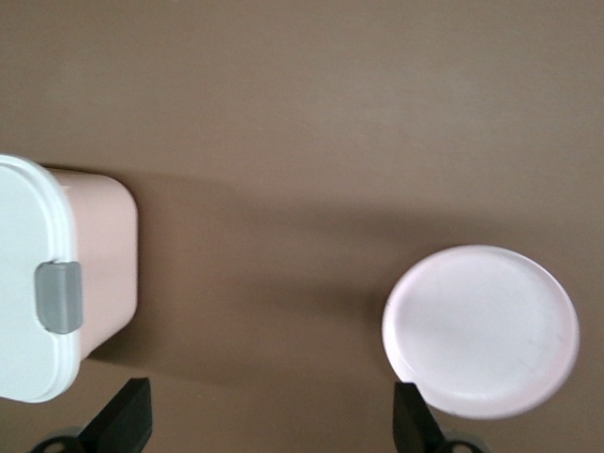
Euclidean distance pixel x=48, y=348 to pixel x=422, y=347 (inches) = 14.5
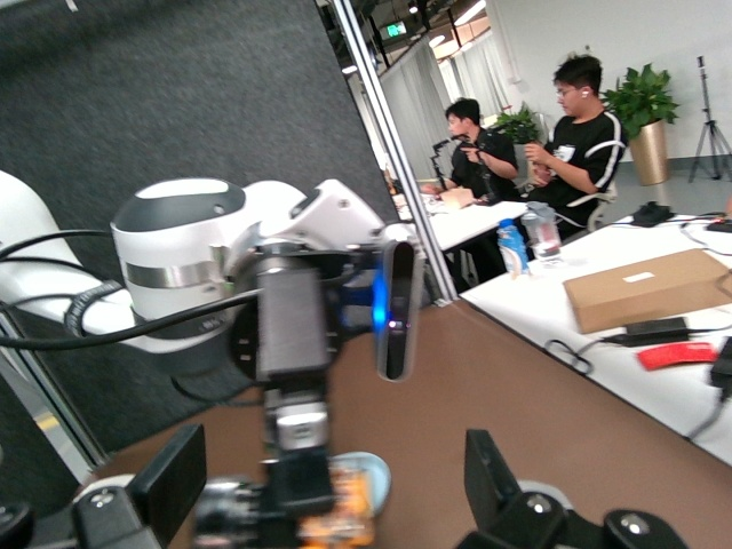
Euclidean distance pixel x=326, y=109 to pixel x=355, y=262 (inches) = 45.7
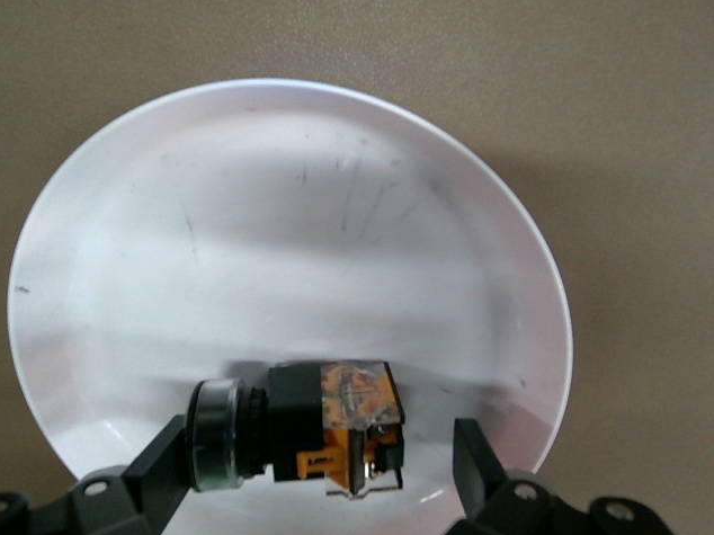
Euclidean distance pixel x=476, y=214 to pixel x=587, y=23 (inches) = 2.5
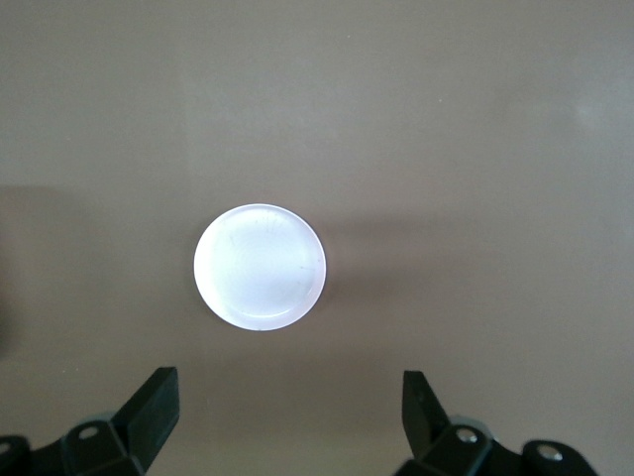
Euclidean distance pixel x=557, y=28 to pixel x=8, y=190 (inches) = 30.7
